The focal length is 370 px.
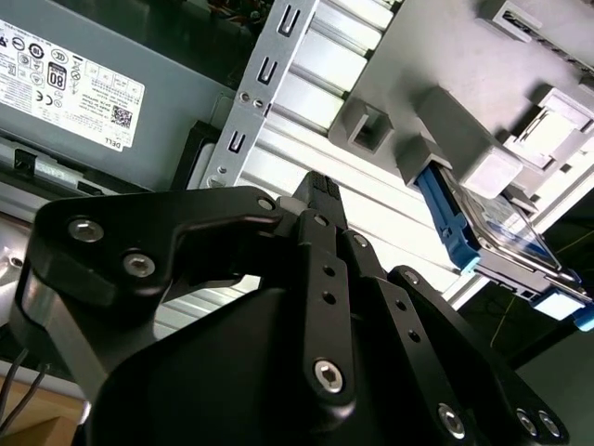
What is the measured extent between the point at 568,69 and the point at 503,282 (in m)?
0.199

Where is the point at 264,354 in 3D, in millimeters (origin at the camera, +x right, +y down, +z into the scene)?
(-6, 26, 72)

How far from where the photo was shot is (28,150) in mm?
199

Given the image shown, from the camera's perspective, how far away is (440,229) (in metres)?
0.267

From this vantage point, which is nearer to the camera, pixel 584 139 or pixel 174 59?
pixel 174 59

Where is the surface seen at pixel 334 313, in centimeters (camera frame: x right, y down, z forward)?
(0.8, 2.0, 8.0)

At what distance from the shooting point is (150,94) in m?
0.185

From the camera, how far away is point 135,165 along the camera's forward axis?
0.681 ft

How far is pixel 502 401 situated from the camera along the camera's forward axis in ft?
0.267

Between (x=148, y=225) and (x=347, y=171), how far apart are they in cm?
31.2

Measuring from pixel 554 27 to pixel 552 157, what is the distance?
114 millimetres

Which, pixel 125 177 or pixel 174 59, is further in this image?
pixel 125 177

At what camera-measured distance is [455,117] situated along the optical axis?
0.268m

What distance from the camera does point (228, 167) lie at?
0.190m

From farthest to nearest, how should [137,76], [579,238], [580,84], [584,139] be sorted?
1. [579,238]
2. [584,139]
3. [580,84]
4. [137,76]

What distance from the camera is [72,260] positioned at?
0.218ft

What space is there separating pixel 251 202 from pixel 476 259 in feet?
0.559

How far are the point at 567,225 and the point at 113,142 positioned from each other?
1.585 meters

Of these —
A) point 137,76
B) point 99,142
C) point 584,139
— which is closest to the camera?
point 137,76

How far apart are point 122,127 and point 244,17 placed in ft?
0.498

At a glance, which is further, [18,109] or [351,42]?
[351,42]

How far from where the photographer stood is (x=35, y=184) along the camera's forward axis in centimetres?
20.5

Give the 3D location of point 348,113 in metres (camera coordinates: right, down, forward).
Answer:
(0.049, -0.099, 0.339)
